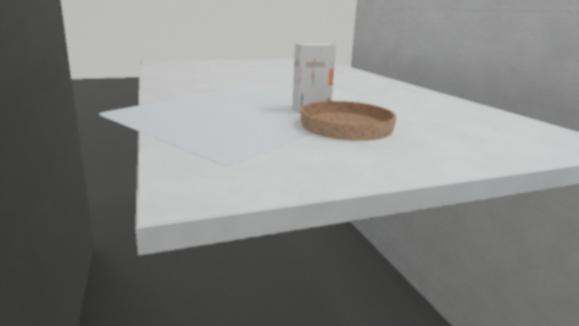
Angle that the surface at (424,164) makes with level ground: 0 deg
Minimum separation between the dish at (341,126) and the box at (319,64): 1.1 cm
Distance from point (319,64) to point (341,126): 16.1 cm
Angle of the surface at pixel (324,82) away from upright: 0 deg
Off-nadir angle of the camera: 67 deg
